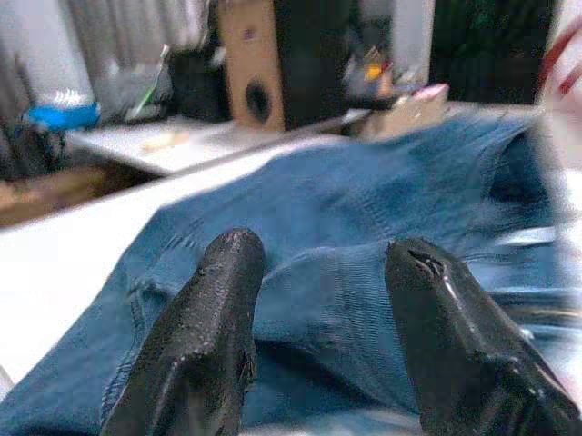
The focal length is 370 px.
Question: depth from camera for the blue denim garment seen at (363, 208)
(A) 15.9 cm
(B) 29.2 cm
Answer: B

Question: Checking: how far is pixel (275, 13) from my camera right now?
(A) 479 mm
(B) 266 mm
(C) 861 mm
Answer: C

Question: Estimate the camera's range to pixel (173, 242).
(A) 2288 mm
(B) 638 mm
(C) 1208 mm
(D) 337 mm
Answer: D

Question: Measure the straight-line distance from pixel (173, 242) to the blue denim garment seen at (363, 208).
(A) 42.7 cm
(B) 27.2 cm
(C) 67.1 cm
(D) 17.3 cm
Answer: D

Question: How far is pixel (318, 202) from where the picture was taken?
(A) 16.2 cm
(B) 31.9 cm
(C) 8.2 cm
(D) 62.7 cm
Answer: B

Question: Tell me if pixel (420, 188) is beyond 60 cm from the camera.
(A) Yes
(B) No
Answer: B

